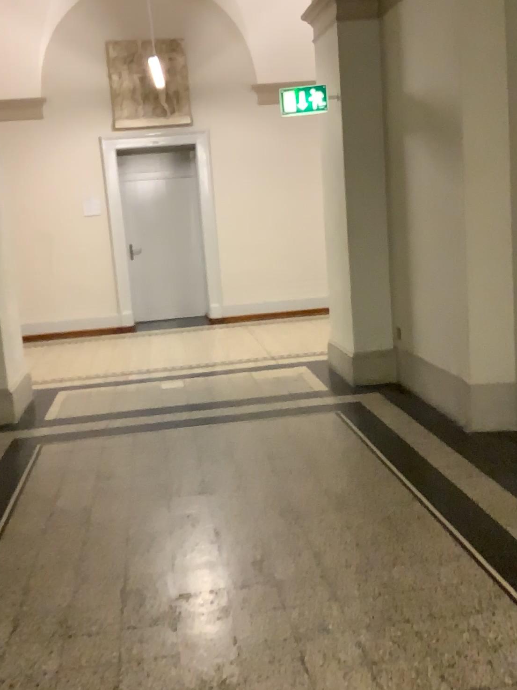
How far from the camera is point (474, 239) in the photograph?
14.7ft

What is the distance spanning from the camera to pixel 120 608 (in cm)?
287

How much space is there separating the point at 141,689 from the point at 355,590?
894 millimetres

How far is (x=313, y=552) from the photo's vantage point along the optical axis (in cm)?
321

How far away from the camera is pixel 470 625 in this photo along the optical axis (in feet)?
8.58

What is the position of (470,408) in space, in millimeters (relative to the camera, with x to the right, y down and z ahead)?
(1314, 389, 4723)

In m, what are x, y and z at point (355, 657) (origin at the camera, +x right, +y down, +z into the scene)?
(0.31, 1.00, 2.48)

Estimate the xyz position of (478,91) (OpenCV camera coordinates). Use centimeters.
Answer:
(126, -145, 430)

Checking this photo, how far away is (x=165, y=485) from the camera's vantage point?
4064 millimetres

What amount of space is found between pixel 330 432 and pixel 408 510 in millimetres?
1251

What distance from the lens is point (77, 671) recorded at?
2497 mm

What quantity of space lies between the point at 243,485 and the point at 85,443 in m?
1.34

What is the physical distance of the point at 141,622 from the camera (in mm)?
2762

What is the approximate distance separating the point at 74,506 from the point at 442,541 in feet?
5.97

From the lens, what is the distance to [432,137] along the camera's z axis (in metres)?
4.71

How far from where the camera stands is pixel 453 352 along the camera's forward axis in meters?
4.78
